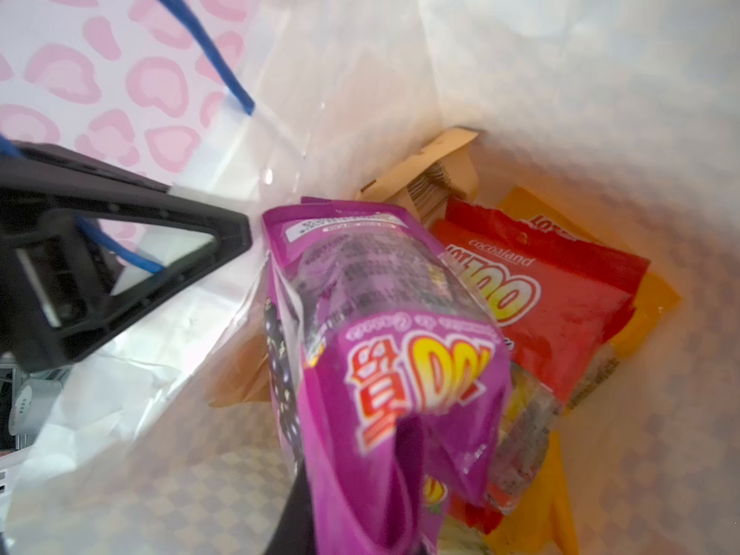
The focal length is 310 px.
From the look of it, the spot at pixel (337,440) is 6.2 centimetres from the camera.
The spot at pixel (111,62) and the spot at pixel (585,170) differ in depth, and the closer of them is the spot at pixel (585,170).
Of the spot at pixel (1,326) and the spot at pixel (588,23), the camera is closer to the spot at pixel (1,326).
The spot at pixel (15,74) sits 29.9 centimetres from the camera.
